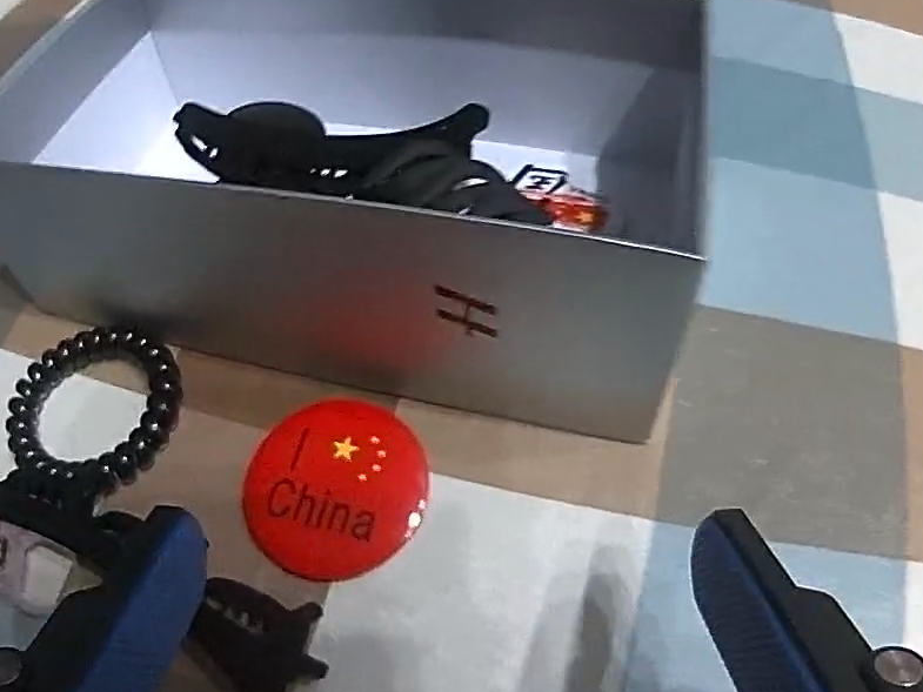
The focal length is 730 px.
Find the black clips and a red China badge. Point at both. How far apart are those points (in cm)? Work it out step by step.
Black clips: pixel (340, 158), depth ≈ 17.8 cm
Red China badge: pixel (336, 489), depth ≈ 15.4 cm
Gap in the image plane ≈ 7.8 cm
Depth gap = 17.8 − 15.4 = 2.4 cm
Total distance = √(gap in the image plane² + depth gap²) = √(7.8² + 2.4²) = 8.2 cm
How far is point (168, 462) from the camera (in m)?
0.167
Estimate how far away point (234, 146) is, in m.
0.167
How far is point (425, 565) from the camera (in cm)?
15.0
